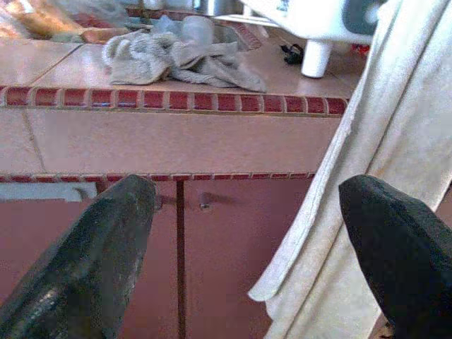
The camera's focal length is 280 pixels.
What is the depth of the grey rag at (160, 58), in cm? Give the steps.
Actual size ≈ 13.6 cm
Endpoints: (102, 55), (239, 63)
Size in the image = √((239 − 102)² + (63 − 55)²) = 137 px
Depth = focal length × actual size / size in the image = 280 × 13.6 / 137 = 27.8 cm
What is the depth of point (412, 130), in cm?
23.9
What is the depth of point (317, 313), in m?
0.39
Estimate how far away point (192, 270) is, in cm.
46.5
